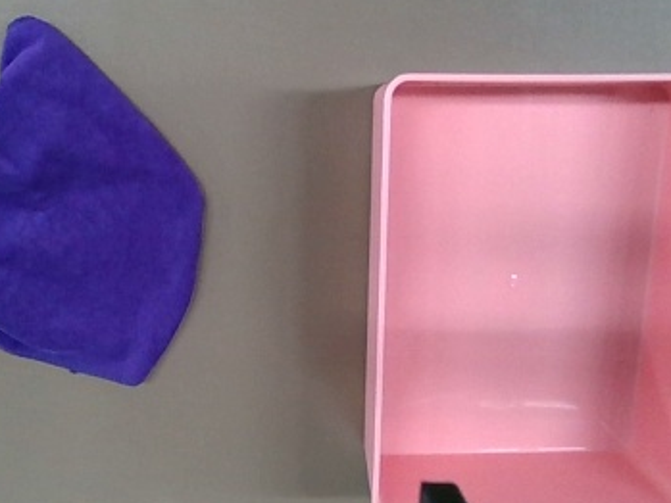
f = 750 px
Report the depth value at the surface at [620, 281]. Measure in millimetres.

609 mm

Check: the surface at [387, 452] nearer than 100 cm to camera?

yes

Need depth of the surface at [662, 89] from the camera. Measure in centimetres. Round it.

57 cm

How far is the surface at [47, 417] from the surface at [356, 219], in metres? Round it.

0.30 m

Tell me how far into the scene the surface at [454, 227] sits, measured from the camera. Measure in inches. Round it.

23 in

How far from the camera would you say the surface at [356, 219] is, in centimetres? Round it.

57 cm

